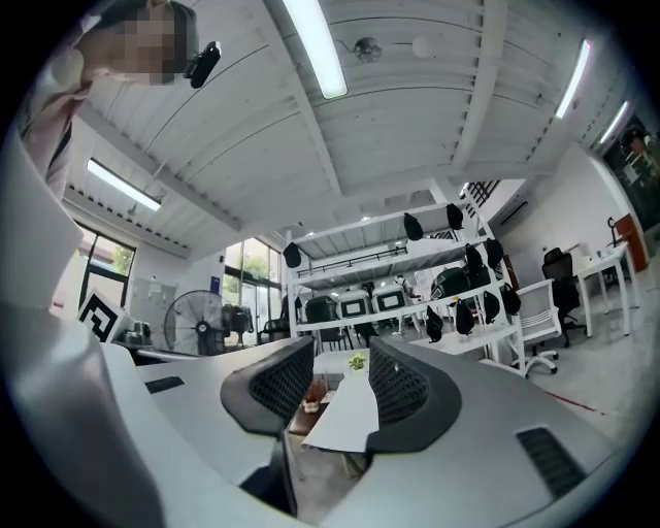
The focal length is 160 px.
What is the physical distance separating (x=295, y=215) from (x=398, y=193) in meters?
1.634

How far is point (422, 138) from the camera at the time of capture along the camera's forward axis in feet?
5.075

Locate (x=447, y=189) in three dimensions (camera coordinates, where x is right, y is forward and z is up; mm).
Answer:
(1536, 1803, 1045)

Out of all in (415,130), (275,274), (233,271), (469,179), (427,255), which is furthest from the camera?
(275,274)

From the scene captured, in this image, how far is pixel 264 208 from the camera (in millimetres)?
2406

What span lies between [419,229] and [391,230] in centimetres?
42.0

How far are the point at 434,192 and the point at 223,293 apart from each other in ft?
17.891

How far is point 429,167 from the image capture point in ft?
6.499

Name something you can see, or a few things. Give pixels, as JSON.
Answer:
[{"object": "distant table", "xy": [347, 410]}]

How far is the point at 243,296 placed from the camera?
468.8 centimetres

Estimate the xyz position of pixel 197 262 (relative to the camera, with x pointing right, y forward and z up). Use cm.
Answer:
(-357.0, 318.4, 2.7)

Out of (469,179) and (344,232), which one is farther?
(469,179)

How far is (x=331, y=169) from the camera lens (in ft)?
5.657

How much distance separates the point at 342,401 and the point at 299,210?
7.918 ft

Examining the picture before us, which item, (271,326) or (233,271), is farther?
(233,271)

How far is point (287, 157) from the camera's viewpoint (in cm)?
163.4

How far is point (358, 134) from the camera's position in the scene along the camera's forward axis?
4.902 feet

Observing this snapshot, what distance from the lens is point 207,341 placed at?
120.1 centimetres
